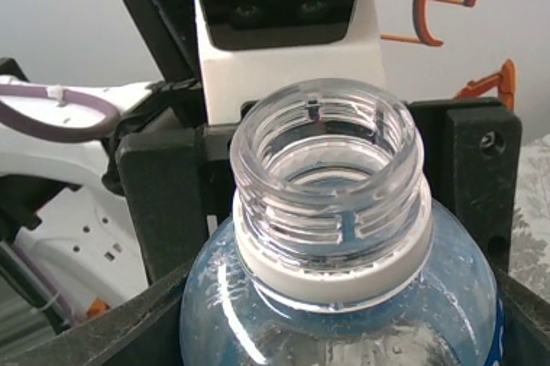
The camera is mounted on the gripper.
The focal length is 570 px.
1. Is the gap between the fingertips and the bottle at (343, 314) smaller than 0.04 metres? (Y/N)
N
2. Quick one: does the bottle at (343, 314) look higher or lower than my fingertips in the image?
lower
